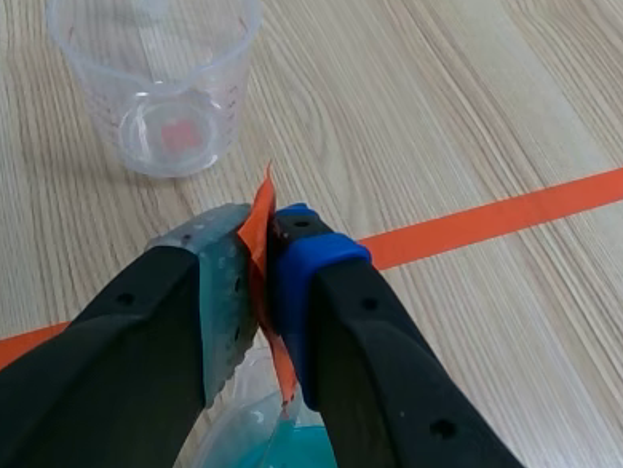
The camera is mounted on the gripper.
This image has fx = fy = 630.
**How far off is the point at column 540, row 341 from whoever took this picture?**
12.5 inches

**Which is the far one, the point at column 242, row 170 or the point at column 75, row 427?**
the point at column 242, row 170

**Which is nearest the camera out of the point at column 232, row 309 and the point at column 155, row 379?**
the point at column 155, row 379

**What distance is the point at column 179, row 26 from the camera at?**
15.0 inches

**Distance of the point at column 540, row 341 relative to the point at column 232, row 309?**
9.5 inches

**i need the depth for the point at column 136, row 409**
3.4 inches

